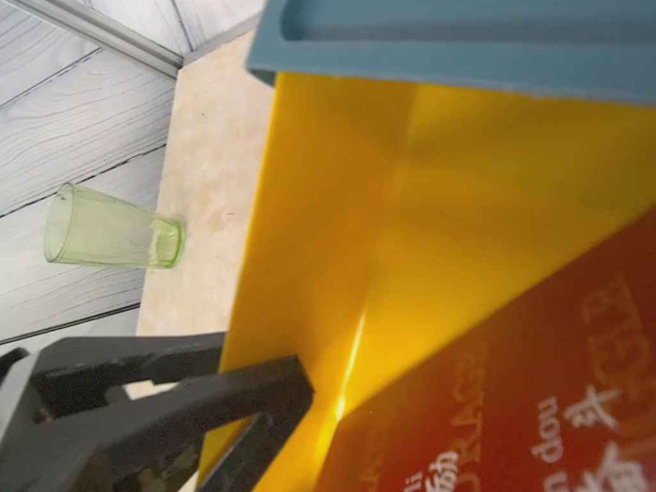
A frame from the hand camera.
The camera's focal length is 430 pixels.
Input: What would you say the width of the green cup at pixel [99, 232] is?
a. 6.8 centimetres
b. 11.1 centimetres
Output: a
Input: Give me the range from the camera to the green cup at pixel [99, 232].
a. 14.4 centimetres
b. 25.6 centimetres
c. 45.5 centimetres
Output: c
